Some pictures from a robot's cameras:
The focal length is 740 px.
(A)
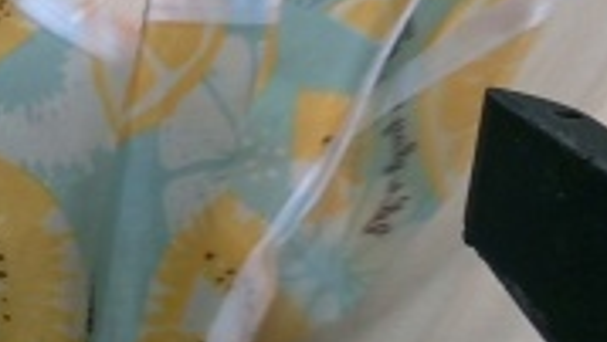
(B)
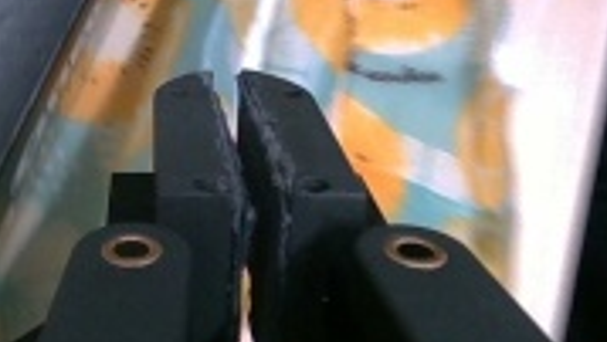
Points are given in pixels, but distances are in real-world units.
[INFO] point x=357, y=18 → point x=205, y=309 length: 0.14 m
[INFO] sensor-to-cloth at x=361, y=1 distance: 0.20 m
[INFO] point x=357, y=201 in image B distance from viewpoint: 0.08 m
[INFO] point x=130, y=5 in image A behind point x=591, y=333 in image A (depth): 0.08 m
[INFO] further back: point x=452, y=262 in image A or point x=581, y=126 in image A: point x=452, y=262 in image A
